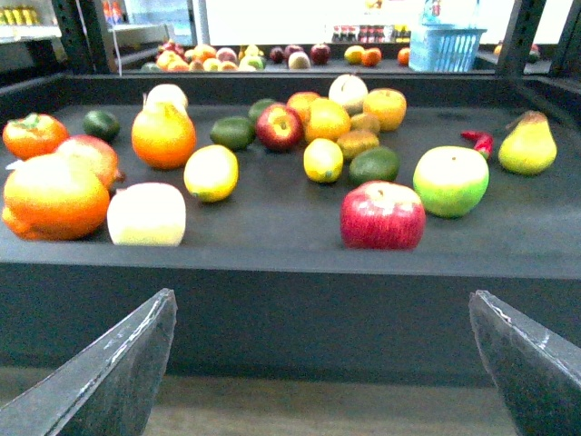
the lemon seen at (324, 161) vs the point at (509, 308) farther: The lemon seen at (324, 161).
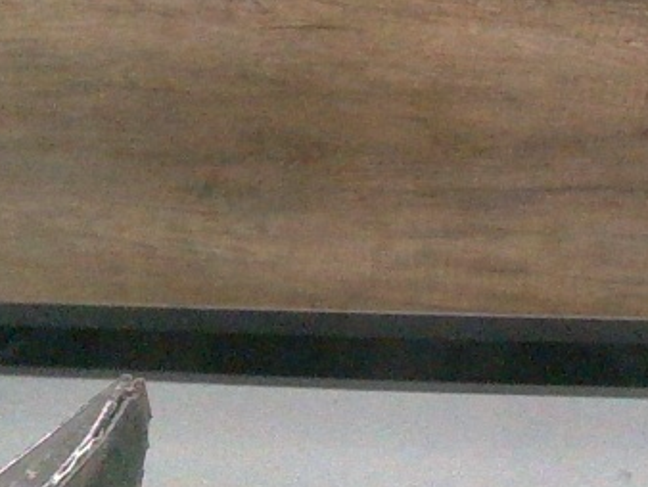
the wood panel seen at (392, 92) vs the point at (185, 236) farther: The point at (185, 236).
